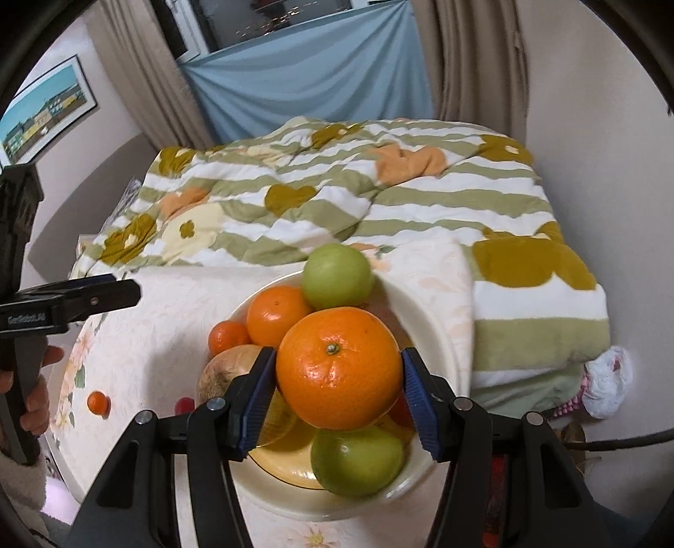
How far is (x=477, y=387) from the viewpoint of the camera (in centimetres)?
33.1

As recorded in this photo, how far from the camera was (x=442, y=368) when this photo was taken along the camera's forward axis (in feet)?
0.51

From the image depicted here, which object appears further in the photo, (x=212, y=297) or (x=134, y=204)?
(x=134, y=204)

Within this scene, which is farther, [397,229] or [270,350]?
[397,229]

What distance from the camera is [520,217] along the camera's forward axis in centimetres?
47.0

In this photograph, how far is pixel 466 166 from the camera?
615mm

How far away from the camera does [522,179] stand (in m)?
0.52

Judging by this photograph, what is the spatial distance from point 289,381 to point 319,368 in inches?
0.58

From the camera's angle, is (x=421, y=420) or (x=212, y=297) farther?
(x=212, y=297)

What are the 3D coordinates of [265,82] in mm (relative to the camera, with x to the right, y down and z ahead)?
(-401, -1132, 1046)

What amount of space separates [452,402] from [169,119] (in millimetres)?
1757

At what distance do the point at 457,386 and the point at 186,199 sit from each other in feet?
3.37

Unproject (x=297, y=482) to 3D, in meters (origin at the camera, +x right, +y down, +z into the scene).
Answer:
(-0.029, 0.141, 0.148)

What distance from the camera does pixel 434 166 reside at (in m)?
0.64

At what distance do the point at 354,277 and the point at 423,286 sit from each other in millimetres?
83

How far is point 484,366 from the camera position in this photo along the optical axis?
12.24 inches

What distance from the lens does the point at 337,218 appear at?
1.818ft

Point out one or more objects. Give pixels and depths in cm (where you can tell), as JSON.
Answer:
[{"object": "small orange fruit", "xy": [97, 403]}, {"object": "green-striped flowered blanket", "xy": [379, 202], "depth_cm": 63.1}, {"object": "white bag", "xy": [609, 379]}, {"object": "brownish fruit", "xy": [227, 370], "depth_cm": 14.4}, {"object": "cream bowl", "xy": [438, 333], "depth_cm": 16.6}, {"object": "blue sheet", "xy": [311, 79], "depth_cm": 102.1}]
